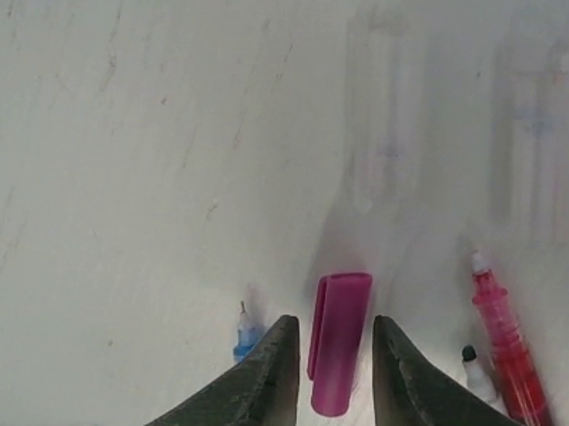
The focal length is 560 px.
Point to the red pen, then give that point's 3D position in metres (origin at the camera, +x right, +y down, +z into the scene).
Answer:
(508, 345), at (0.057, 0.033, 0.134)

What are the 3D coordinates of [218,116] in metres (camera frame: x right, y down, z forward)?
(-0.017, -0.025, 0.152)

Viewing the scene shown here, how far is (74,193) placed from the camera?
0.562 ft

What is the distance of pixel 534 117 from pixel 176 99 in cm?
9.2

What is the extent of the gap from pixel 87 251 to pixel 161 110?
50mm

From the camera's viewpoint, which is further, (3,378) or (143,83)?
(3,378)

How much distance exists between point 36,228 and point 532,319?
0.147 meters

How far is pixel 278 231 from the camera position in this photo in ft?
0.503

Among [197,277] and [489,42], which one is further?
[197,277]

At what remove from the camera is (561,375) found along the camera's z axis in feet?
0.446

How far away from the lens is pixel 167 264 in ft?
0.545

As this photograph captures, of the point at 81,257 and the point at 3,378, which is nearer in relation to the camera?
the point at 81,257

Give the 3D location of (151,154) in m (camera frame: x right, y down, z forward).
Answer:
(-0.036, -0.016, 0.161)

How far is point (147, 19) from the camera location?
154 mm

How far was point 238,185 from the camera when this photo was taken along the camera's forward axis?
154 millimetres

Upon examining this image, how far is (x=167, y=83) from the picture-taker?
155 millimetres

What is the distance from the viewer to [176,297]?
0.549 feet

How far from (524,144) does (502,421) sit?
7.6 cm
